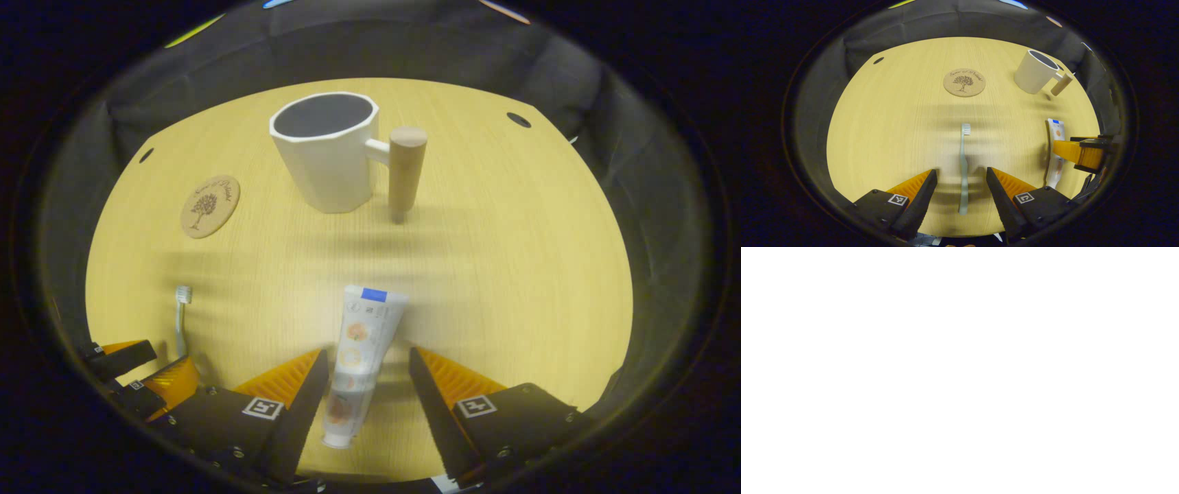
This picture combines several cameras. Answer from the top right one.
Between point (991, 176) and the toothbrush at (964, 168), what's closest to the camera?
point (991, 176)
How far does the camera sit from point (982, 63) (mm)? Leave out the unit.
259
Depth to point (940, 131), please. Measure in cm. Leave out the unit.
18.8
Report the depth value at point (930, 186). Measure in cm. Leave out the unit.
11.3
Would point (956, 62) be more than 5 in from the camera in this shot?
Yep
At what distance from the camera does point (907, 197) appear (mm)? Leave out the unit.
70
